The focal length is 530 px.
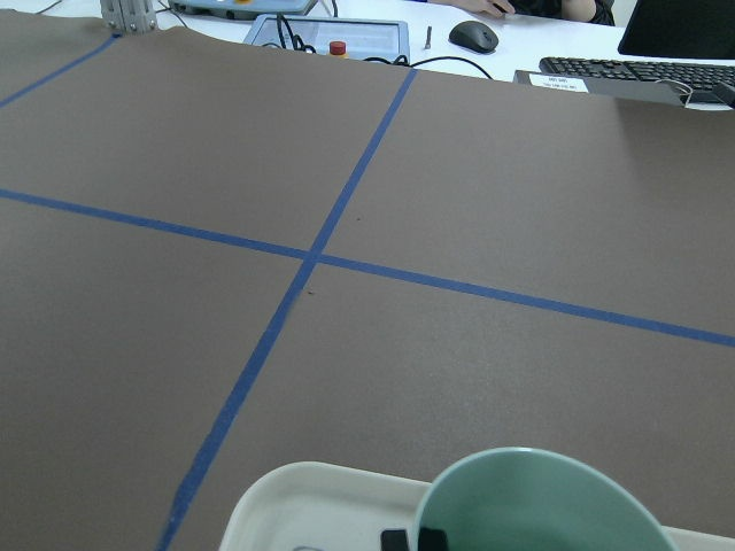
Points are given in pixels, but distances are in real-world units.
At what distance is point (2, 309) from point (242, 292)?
15.7 cm

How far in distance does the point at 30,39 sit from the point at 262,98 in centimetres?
36.1

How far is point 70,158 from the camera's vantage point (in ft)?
1.619

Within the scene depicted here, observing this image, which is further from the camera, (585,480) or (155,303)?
(155,303)

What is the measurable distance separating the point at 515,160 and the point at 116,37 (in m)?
0.571

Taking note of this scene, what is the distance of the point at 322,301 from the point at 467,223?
15.5 centimetres

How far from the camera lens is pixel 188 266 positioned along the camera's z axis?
0.392m

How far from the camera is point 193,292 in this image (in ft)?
1.221

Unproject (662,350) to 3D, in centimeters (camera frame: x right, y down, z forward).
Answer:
(19.8, 5.2, 35.5)

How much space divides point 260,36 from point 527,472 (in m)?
0.979

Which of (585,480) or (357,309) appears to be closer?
(585,480)

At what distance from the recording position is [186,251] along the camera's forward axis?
404 mm

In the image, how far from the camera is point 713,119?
633 mm

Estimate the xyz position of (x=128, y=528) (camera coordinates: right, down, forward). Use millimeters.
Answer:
(-115, 122, 253)

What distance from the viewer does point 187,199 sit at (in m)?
0.455

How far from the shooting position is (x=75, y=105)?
1.883 feet

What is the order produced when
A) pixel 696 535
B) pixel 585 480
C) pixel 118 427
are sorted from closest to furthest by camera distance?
pixel 585 480 < pixel 696 535 < pixel 118 427

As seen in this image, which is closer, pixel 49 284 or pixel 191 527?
pixel 191 527

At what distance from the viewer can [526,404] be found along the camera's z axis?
12.50 inches

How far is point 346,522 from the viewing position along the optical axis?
0.843 feet

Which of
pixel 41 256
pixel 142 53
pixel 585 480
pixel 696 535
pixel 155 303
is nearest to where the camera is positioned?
pixel 585 480

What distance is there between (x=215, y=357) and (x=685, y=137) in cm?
56.1

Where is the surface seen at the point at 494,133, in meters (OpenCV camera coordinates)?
(0.138, -0.152, 0.576)
